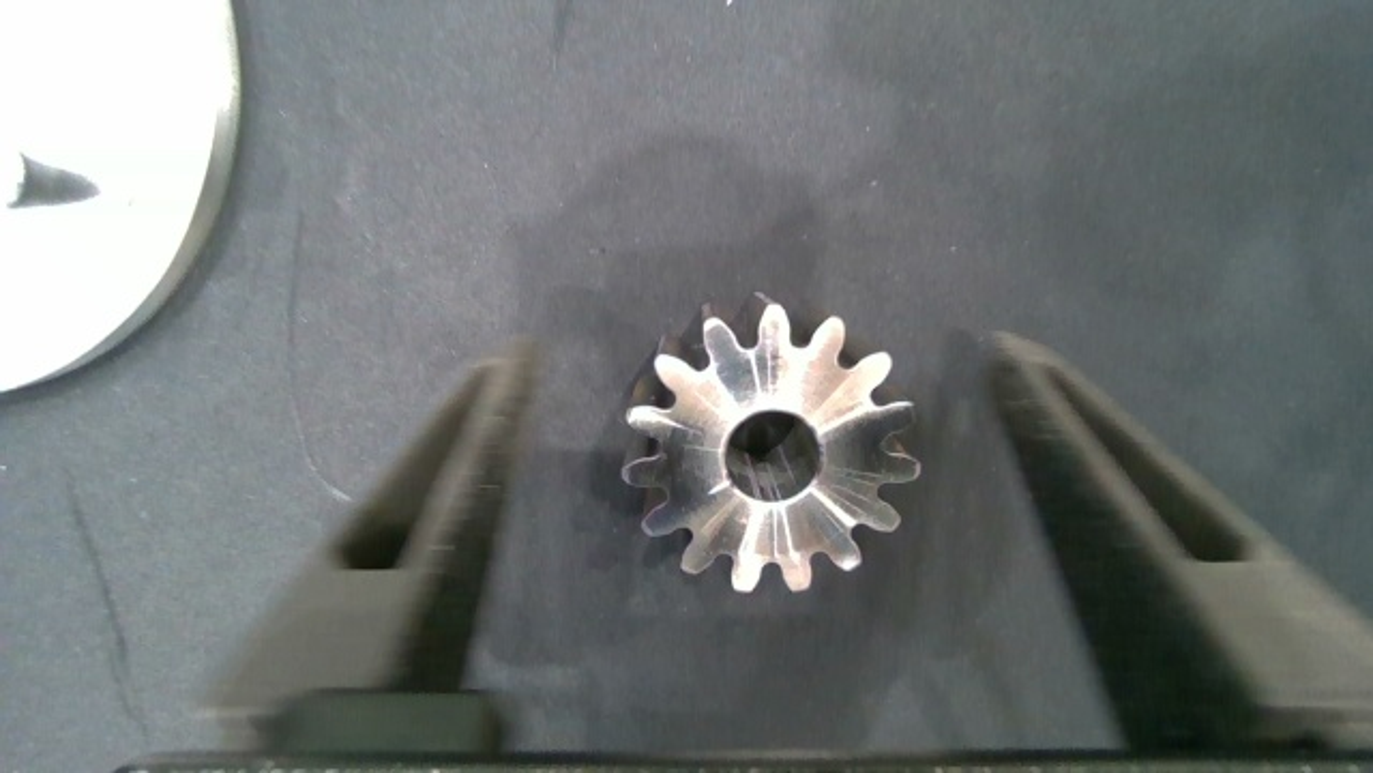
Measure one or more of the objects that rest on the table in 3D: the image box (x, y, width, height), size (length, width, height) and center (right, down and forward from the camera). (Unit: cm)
- silver metal gear: [622, 296, 296, 297], [4.6, 4.5, 3.1], [1.4, 0.8, 12.8] cm

